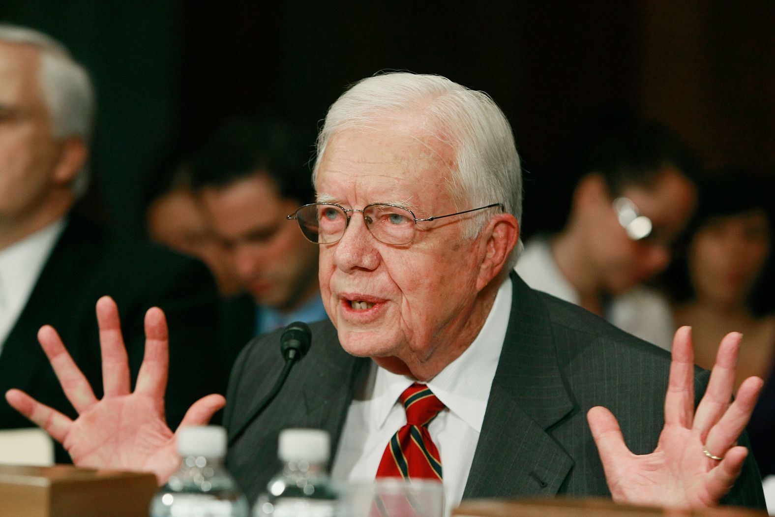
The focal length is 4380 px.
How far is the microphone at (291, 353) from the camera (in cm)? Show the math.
Edges: (297, 321), (233, 445)
Real span across the view: about 10.3 cm
Span in pixels = sqrt((297 - 233)^2 + (445 - 321)^2) = 140 px
Distance = focal length * real span / span in pixels = 4380 * 10.3 / 140 = 322.2 cm
